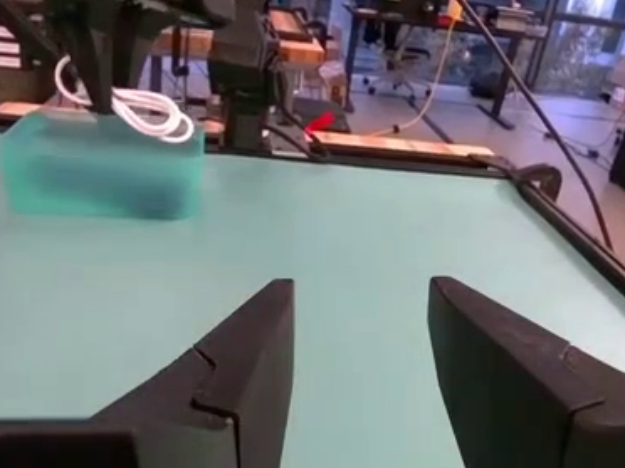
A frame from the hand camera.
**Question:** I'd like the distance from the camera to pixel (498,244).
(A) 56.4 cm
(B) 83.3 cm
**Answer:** A

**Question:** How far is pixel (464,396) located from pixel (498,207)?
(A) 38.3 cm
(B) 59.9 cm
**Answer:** B

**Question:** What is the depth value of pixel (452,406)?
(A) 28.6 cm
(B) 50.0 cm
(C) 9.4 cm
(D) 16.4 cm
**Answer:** C

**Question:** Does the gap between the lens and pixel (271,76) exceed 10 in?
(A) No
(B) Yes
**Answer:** B

